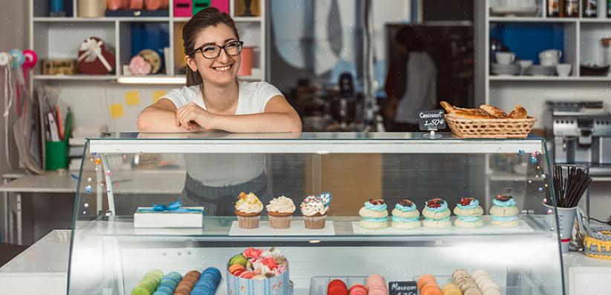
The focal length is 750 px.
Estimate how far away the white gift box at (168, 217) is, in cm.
235.7
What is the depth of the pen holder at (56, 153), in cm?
514.5
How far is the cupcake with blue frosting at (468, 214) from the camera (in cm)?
238.7
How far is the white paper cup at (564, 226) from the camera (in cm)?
264.3
